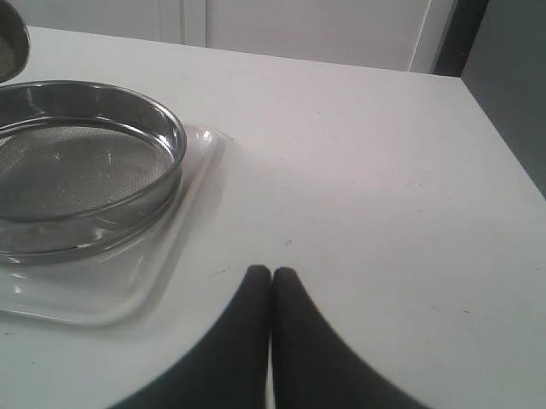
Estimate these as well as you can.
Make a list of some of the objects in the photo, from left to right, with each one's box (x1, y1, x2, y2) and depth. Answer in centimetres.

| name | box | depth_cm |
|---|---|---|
| clear plastic tray | [0, 125, 220, 325] | 29.6 |
| round metal sieve | [0, 82, 186, 262] | 40.3 |

